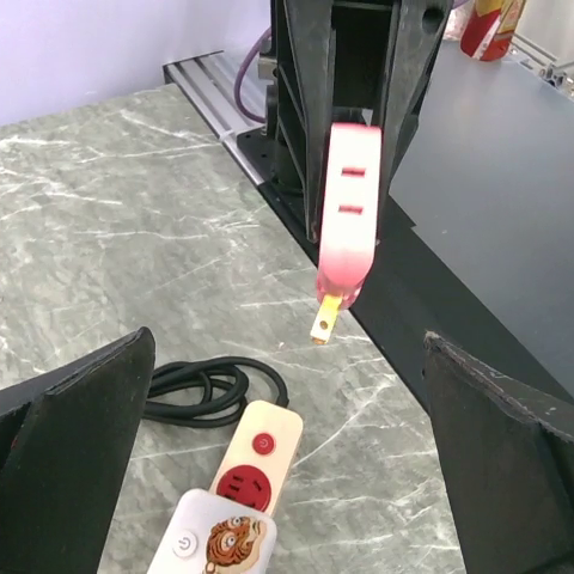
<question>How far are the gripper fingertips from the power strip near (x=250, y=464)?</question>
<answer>It's 20.9 cm.</answer>
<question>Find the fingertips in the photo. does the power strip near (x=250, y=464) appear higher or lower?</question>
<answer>The power strip near (x=250, y=464) is lower in the photo.</answer>
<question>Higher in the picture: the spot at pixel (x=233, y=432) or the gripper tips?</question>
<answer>The gripper tips are higher in the picture.</answer>
